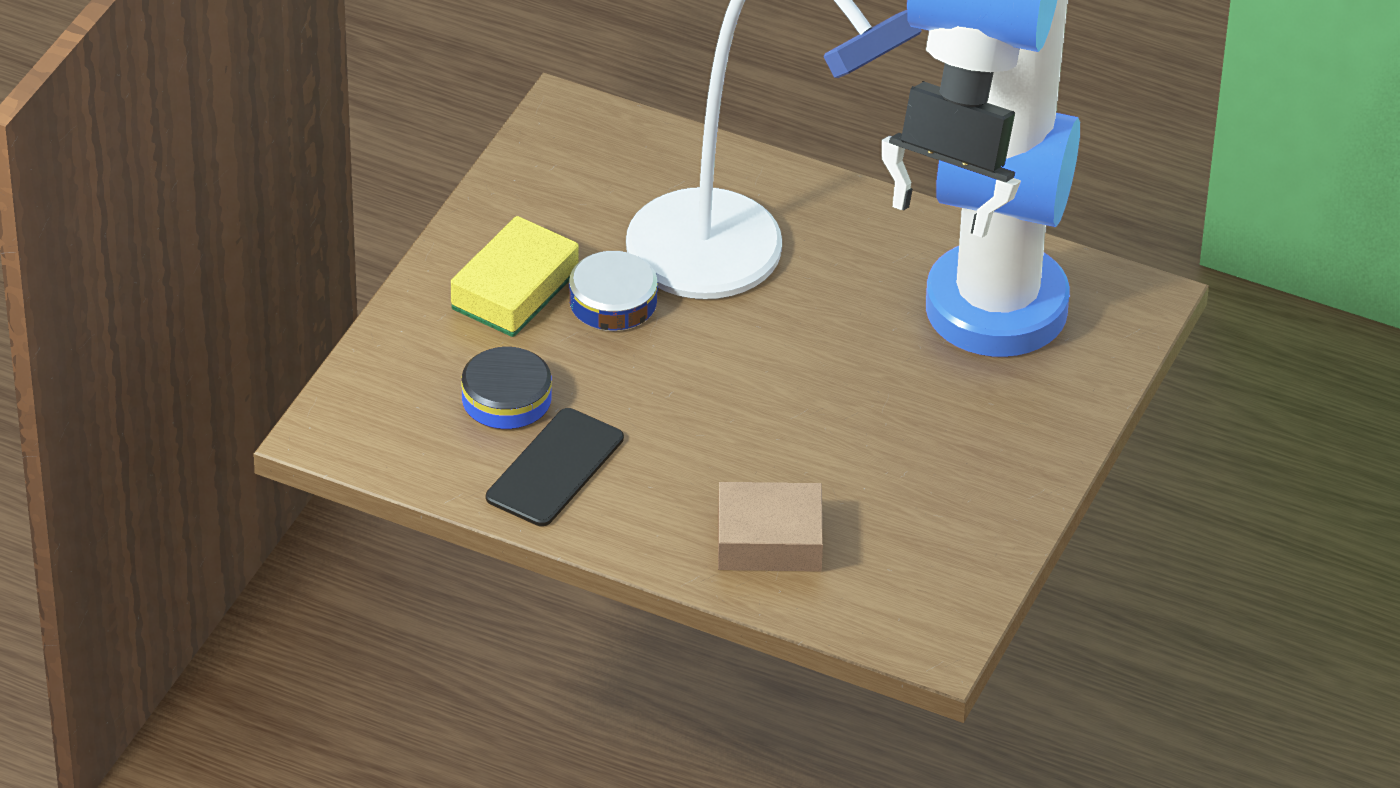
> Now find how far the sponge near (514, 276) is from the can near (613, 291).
Looks like 0.10m.
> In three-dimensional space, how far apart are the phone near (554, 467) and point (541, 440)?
Around 0.04m.
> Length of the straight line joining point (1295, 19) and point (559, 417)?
Estimated: 1.21m.
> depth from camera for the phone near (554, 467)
Estimated at 4.72m.
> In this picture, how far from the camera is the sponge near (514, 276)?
The sponge near (514, 276) sits about 4.87m away.
